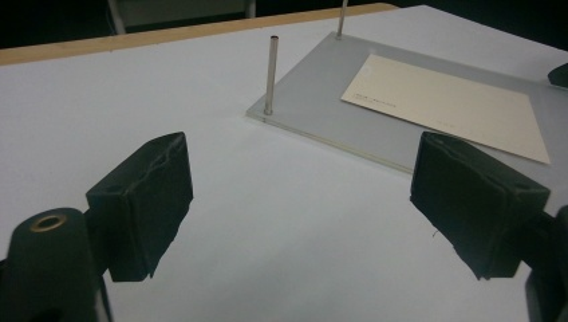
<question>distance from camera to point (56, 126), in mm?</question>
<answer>225</answer>
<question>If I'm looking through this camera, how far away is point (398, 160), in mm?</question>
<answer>231</answer>
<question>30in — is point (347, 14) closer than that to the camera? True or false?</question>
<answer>True</answer>
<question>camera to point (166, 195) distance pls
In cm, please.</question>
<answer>8.2</answer>
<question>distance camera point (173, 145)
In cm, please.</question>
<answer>8.7</answer>
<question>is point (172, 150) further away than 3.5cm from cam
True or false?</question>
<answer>True</answer>
